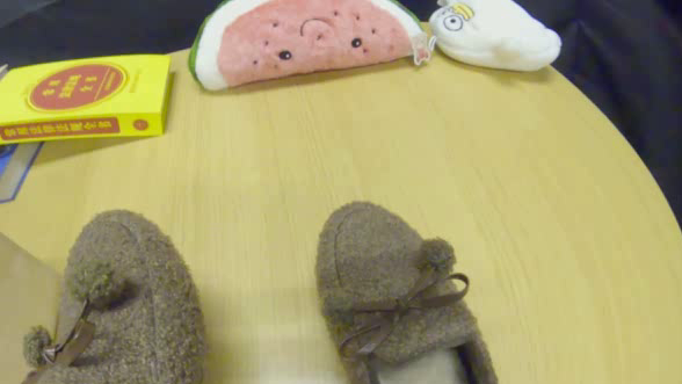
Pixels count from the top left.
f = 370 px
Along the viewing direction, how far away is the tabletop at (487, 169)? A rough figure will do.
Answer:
37 cm.
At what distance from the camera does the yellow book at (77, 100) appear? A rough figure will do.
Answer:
36 cm.
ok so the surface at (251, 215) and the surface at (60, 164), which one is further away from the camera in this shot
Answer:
The surface at (60, 164).
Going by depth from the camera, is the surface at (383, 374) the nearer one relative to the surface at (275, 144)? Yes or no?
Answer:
Yes.
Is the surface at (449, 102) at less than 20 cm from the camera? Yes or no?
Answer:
No.
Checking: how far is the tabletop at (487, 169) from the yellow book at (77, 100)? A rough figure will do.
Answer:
47 cm.
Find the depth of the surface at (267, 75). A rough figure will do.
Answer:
45 cm.
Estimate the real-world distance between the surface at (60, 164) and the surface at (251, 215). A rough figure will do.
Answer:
28 cm.
